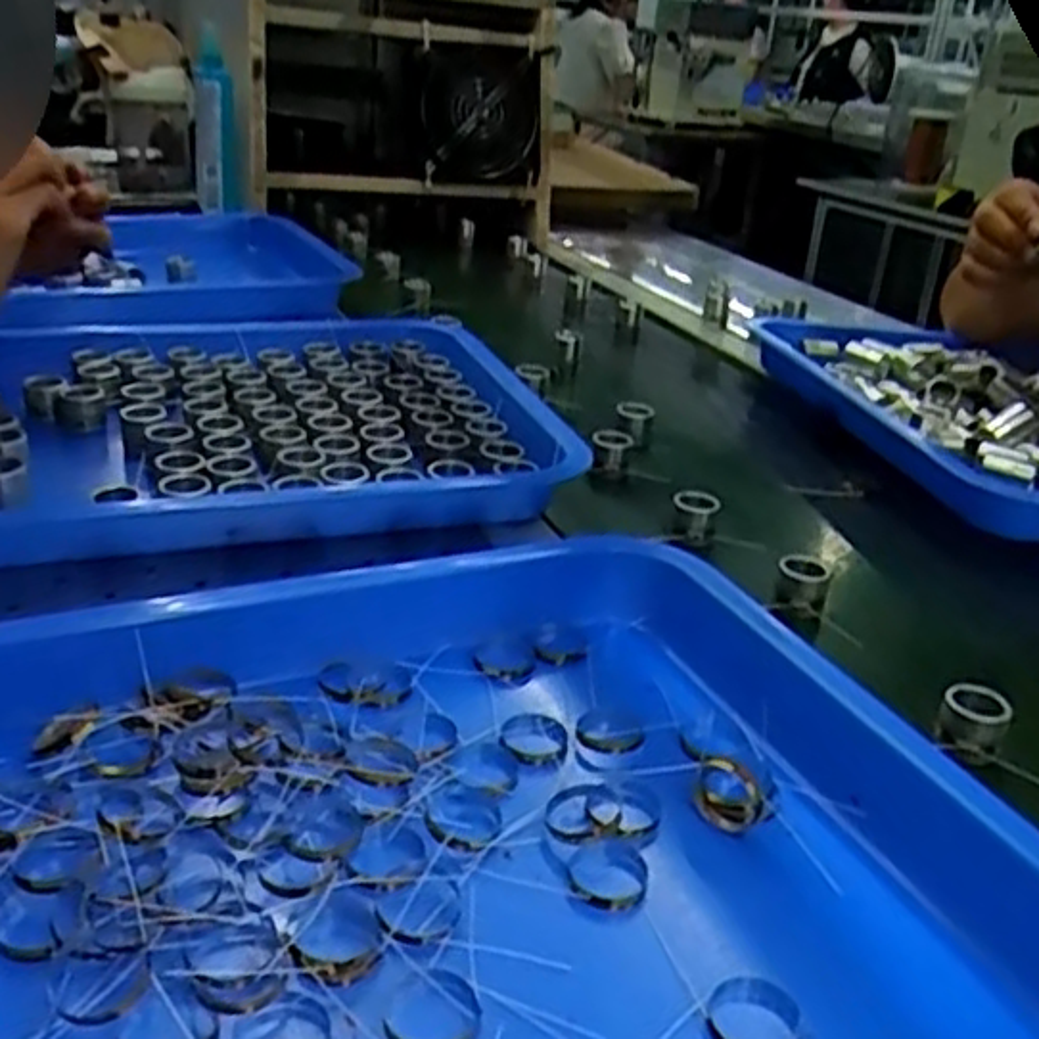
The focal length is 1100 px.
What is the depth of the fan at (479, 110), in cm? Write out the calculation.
Edges: (468, 55), (468, 183)
Physical size ≈ 14.5 cm
Apparent size = 183 - 55 = 128 px
Depth = focal length · physical size / apparent size = 1100 · 14.5 / 128 = 124.6 cm
